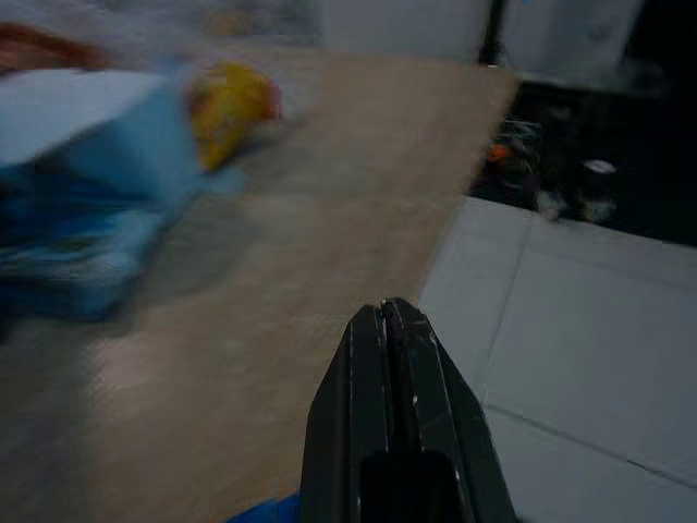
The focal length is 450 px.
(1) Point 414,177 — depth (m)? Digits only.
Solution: 0.271
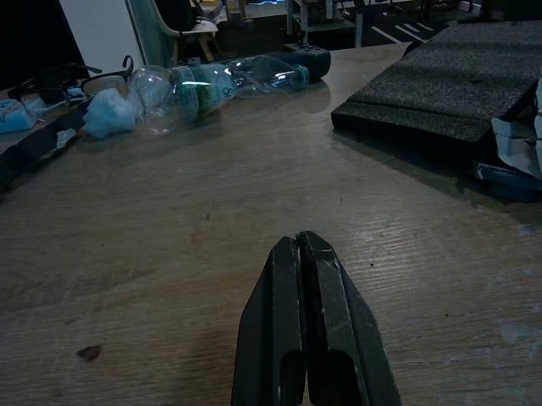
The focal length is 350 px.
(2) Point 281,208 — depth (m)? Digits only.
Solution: 0.236
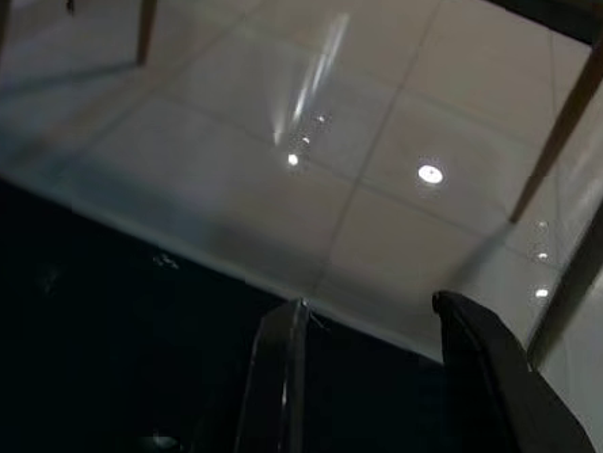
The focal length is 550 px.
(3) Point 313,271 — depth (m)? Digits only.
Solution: 1.091
